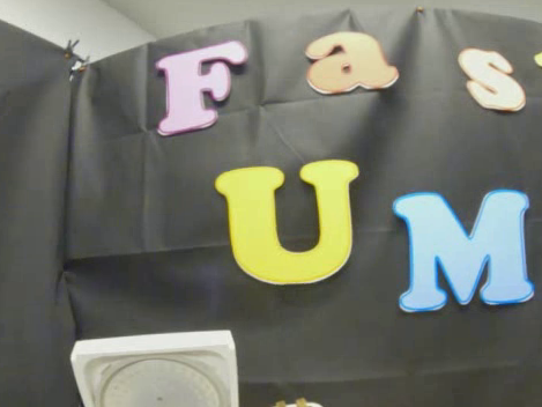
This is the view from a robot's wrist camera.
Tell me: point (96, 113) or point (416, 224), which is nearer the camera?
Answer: point (416, 224)
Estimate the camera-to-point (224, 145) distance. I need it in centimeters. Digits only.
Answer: 104.5
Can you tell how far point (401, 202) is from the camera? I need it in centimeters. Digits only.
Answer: 88.1
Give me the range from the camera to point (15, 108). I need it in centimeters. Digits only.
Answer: 97.2
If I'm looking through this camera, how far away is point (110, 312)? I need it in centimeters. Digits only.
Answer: 97.7
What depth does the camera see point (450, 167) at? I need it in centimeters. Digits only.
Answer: 87.6
